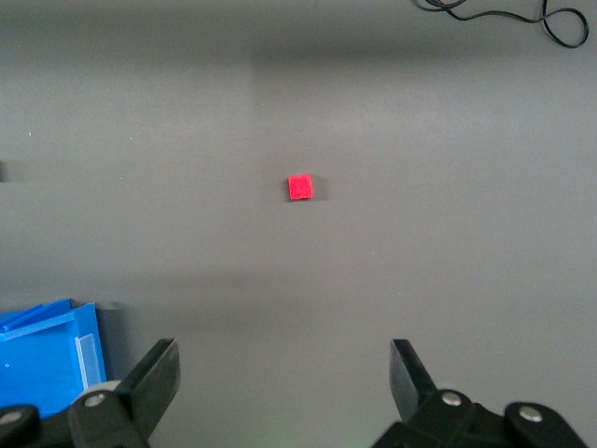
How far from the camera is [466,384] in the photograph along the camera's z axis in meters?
0.65

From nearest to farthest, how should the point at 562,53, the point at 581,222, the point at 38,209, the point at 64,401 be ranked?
1. the point at 562,53
2. the point at 581,222
3. the point at 38,209
4. the point at 64,401

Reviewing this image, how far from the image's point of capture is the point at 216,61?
0.58 m

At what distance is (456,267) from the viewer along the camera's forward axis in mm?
619

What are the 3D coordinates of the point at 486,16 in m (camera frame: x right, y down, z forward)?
(0.286, -0.323, 0.552)

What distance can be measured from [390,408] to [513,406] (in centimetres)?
64.7

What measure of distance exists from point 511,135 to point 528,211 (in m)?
0.13

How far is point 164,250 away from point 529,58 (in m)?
0.68

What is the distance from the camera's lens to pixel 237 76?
0.58m

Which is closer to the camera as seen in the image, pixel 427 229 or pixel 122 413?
pixel 122 413

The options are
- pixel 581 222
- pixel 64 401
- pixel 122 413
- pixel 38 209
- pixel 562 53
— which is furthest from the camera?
pixel 64 401

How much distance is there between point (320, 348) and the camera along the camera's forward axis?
2.155ft

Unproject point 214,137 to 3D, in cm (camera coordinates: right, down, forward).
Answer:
(-14.5, -14.7, 60.3)

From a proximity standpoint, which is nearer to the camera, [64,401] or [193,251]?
[193,251]

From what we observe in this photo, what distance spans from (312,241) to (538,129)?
408 millimetres

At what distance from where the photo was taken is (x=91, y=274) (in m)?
0.66

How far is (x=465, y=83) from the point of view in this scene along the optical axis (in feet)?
1.87

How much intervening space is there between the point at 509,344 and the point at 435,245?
231 mm

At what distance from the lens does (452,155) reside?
1.929 feet

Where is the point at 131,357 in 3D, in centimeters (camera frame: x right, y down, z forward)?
(-32.0, 25.0, 68.0)

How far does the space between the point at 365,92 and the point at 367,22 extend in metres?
0.11

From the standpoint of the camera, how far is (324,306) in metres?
0.64
